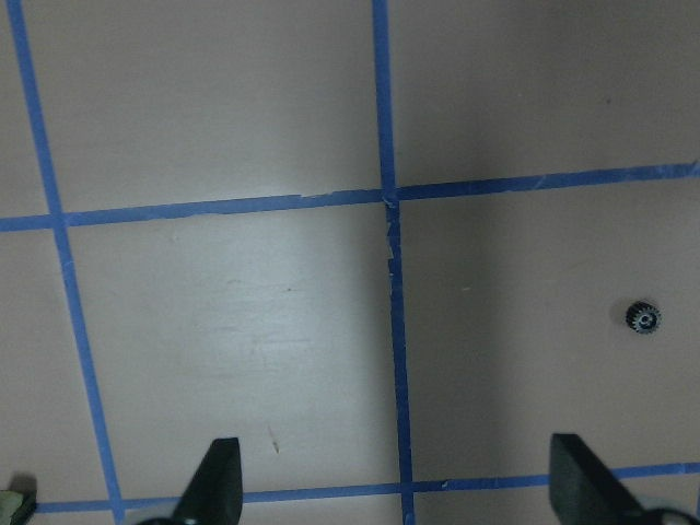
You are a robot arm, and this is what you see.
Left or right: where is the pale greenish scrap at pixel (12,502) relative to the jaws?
The side of the gripper that the pale greenish scrap at pixel (12,502) is on is the left.
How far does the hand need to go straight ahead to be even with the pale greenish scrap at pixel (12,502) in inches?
Projected onto the approach axis, the distance from the fingertips to the pale greenish scrap at pixel (12,502) comes to 8.6 inches.
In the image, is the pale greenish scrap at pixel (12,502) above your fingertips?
No.
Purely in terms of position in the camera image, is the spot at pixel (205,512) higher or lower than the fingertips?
The spot at pixel (205,512) is lower in the camera image.
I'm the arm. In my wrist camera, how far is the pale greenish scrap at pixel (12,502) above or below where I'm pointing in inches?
In the gripper frame, the vertical correction needed to align with the pale greenish scrap at pixel (12,502) is 6.1 inches down.
